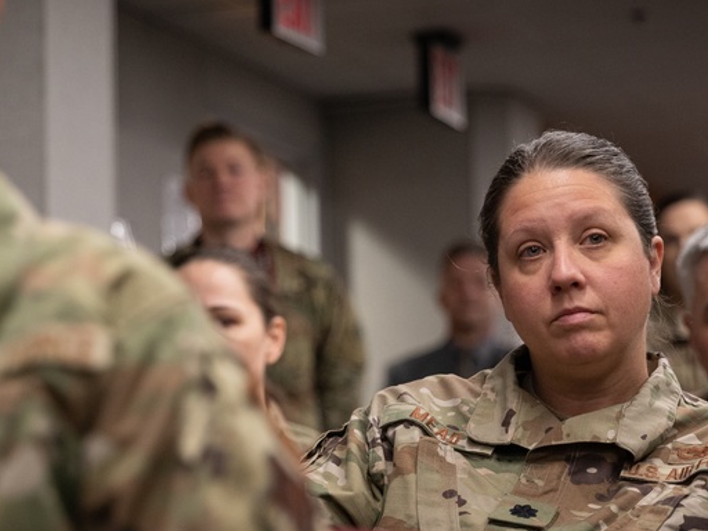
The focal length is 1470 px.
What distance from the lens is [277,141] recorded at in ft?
27.2

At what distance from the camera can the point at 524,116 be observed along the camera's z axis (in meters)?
8.68

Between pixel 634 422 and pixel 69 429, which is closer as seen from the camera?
pixel 69 429

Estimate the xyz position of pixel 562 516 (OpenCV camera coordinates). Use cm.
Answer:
(27, 33, 193)

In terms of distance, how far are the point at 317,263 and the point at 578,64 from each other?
3468 millimetres

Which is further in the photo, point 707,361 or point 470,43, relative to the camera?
point 470,43

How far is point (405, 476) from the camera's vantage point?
2011 mm

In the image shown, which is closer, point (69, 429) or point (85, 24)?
point (69, 429)

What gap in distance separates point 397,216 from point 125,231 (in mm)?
2381

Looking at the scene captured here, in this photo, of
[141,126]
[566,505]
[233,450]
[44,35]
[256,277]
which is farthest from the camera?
[141,126]

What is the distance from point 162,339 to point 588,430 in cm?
117

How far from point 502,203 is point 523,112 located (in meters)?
6.56

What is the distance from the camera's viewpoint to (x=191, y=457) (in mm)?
885

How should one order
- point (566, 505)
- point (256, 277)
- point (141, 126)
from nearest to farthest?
point (566, 505) < point (256, 277) < point (141, 126)

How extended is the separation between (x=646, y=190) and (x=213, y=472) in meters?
1.43

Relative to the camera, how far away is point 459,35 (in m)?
7.32

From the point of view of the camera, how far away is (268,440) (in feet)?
3.09

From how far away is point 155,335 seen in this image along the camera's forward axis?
36.7 inches

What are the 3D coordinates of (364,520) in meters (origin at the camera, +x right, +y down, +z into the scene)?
(0.01, 0.35, 2.00)

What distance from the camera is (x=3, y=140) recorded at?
4.43 metres

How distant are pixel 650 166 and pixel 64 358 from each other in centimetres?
977

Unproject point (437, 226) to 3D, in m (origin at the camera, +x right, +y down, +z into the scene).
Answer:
(0.48, -0.23, 8.54)

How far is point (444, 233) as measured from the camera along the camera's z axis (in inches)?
336
